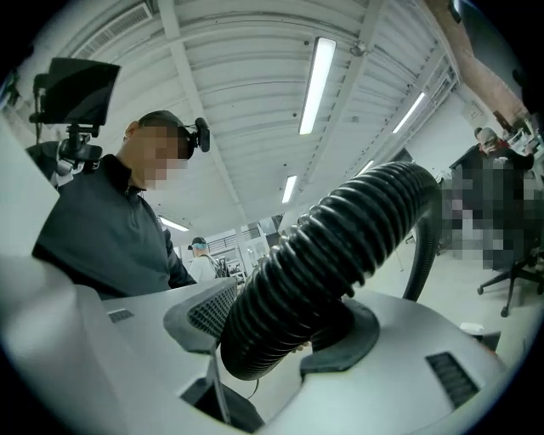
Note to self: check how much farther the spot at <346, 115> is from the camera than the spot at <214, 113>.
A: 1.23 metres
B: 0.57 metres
B
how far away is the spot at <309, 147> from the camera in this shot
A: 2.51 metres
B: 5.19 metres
A
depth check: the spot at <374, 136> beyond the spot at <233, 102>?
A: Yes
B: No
A
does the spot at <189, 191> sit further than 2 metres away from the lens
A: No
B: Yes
B
